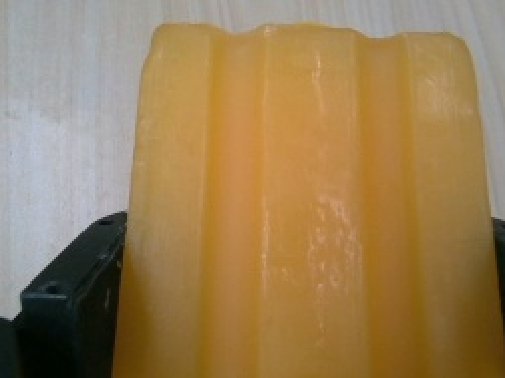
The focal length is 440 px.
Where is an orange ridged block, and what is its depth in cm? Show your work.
Position in the image: (312, 334)
Endpoints: (127, 235), (491, 235)
Size in the image = 491 − 127 = 364 px
Real size ≈ 6.5 cm
Distance from the camera = focal length × real size ÷ size in the image = 440 × 6.5 ÷ 364 = 7.9 cm
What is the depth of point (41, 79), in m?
0.232
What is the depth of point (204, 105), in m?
0.082
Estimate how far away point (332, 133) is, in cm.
8.0
